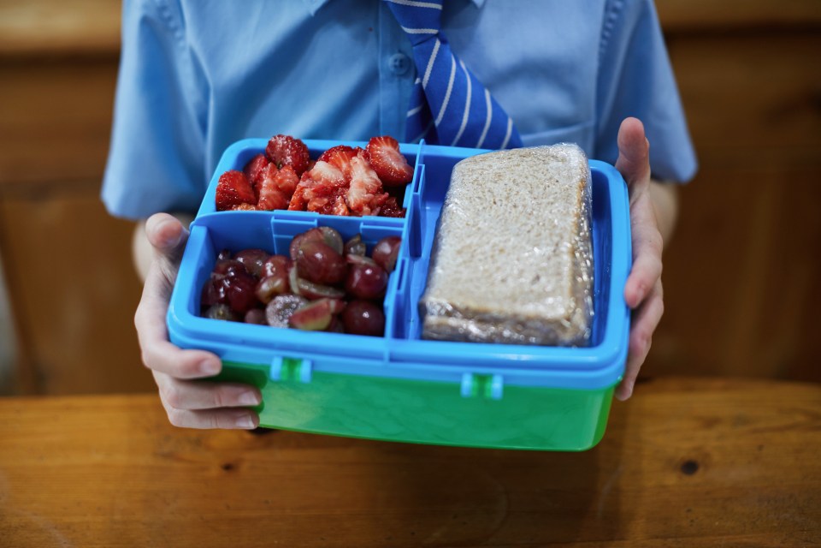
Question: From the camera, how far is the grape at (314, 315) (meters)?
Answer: 0.529 meters

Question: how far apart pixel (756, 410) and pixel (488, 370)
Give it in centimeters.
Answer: 24.5 centimeters

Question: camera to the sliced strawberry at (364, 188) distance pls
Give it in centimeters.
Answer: 58.6 centimeters

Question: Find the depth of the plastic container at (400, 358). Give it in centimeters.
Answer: 51.7 centimeters

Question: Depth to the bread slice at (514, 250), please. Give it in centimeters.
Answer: 55.1 centimeters

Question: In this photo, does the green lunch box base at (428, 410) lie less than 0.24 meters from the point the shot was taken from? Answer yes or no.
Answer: no

